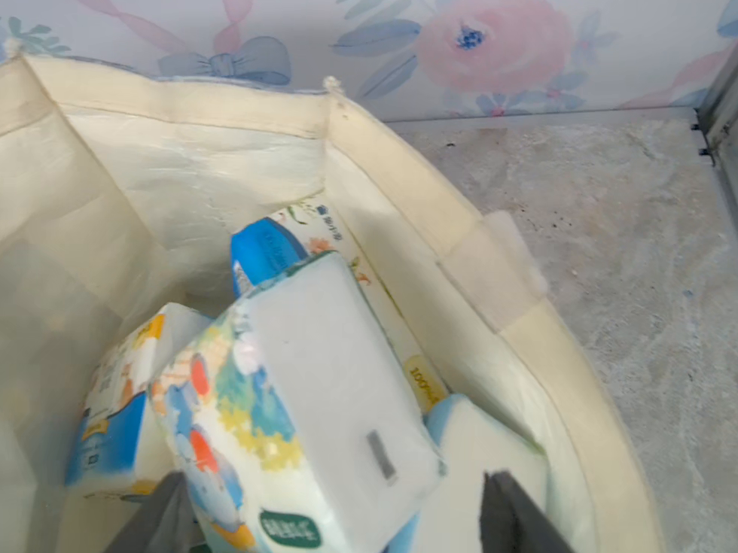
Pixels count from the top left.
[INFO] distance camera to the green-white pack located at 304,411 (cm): 16.1
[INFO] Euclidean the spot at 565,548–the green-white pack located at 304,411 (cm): 9.6
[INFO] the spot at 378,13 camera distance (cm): 44.9
